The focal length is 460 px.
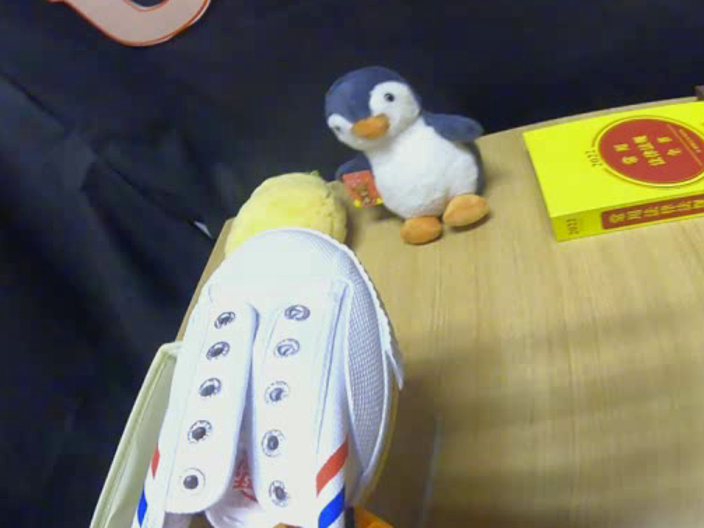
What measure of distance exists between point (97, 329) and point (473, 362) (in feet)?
2.613

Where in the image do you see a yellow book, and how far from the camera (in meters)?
(650, 168), 0.381 meters

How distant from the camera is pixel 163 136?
2.920 ft

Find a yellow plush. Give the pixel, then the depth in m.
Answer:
(289,210), 0.513 m

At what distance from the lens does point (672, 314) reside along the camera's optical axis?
31.0cm

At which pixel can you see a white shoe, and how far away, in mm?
(272, 392), 133 mm

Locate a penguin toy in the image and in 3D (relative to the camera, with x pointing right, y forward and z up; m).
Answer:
[406, 154], at (0.058, 0.470, 0.133)

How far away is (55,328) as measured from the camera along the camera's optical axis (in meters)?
0.762

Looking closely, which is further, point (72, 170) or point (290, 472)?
point (72, 170)

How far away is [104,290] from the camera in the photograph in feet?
2.911

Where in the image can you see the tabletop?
(675,406)

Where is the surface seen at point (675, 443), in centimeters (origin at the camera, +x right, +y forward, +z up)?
(23.2, 24.0, -13.2)

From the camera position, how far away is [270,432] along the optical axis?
0.125 meters

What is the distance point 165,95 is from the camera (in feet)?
2.603

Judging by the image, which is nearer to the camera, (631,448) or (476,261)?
(631,448)

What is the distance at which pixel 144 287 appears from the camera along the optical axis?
3.107 ft

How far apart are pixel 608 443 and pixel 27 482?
0.889 meters

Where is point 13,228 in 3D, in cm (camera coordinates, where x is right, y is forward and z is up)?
(-68.6, 75.7, 11.1)

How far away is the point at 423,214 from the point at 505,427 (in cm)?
27.5

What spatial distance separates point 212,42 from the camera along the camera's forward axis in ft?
2.206

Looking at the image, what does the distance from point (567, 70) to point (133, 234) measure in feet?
2.987

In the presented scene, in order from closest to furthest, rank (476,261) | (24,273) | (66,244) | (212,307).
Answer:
1. (212,307)
2. (476,261)
3. (24,273)
4. (66,244)
